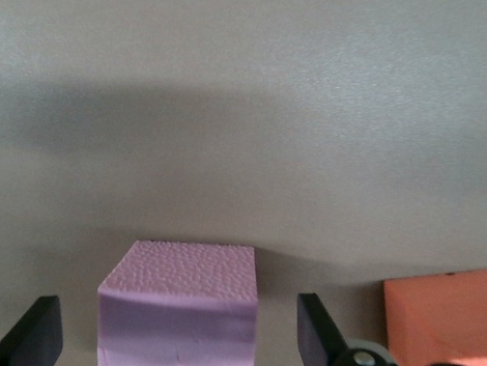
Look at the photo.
How far do I shift left or right to line up with the orange block at (457, 325)? I need it in centimeters.

right 11.1

Give me the depth of the orange block at (457, 325). I need it in centimeters. Digits only.

15.9

In this image, is the pink block at (177, 313) less than 4 cm from the tips of the fingers? (yes/no)

Yes

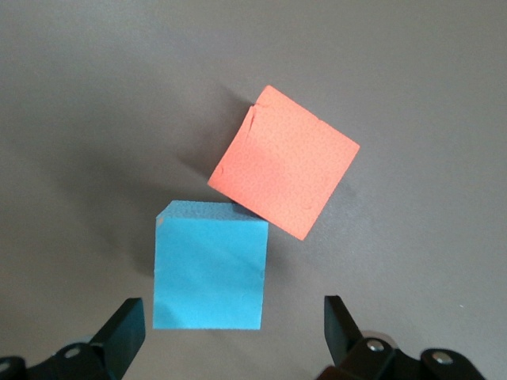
How far do I shift left or right to line up with the light blue block at (210, 265)? I need it in centimeters.

left 1.3

Give me the depth of the orange-red block at (284, 161). I need it in centimeters. Digits only.

15.8

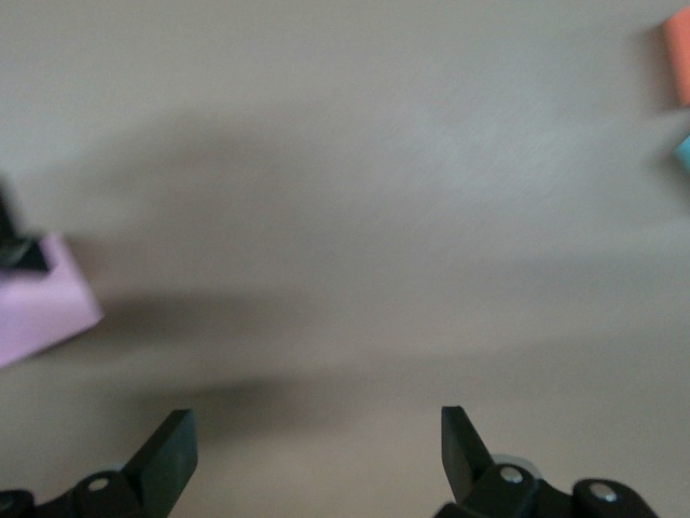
How far do I shift left or right to line up with the pink block at (38, 302)? I need it in centimeters.

left 19.3

Give me the depth of the pink block at (38, 302). I need it in centimeters. Digits only.

27.3

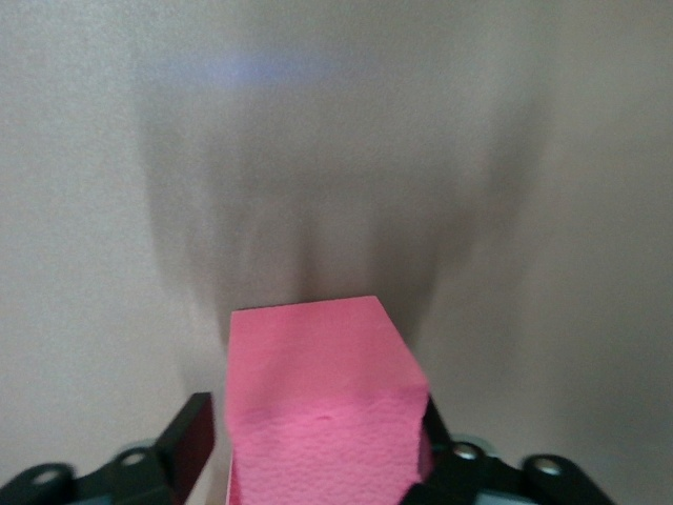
How far do I shift left or right to line up with the red end cube at (320, 410)? I need it in centimeters.

right 0.5

Give me the depth of the red end cube at (320, 410). I need it in centimeters. Digits only.

11.6

